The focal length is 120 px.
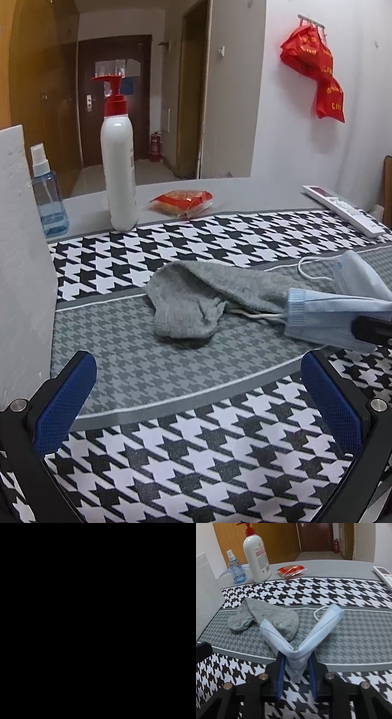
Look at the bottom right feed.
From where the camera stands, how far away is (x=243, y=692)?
67mm

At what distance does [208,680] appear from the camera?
14.0 cm

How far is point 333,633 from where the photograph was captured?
0.171m

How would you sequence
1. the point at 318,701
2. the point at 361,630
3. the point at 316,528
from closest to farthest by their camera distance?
the point at 318,701, the point at 361,630, the point at 316,528

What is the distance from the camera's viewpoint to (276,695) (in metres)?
0.067

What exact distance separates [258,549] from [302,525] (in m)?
3.613

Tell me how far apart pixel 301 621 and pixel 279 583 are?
0.528 feet

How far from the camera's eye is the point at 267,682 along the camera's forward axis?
7.6 cm

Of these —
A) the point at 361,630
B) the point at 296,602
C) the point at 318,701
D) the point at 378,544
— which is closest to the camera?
the point at 318,701

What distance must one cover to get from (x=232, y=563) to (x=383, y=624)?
447 mm

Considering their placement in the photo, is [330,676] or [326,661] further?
[326,661]

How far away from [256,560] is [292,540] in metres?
2.855

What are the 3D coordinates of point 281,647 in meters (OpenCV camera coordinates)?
(-0.012, 0.027, 0.116)

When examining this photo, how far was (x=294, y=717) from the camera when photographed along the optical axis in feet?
0.322

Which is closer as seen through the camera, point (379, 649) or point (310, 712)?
point (310, 712)

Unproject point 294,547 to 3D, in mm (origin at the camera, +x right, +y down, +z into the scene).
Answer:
(3, -1899, 2681)

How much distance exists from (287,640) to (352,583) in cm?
21.2

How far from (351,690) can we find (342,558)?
3222 millimetres

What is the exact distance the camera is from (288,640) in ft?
0.564

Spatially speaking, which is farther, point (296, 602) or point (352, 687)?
point (296, 602)

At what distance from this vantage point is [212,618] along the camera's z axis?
0.848 feet

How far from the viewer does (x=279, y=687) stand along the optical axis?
0.249 ft

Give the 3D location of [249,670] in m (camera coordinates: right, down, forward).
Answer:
(-0.063, 0.069, 0.148)
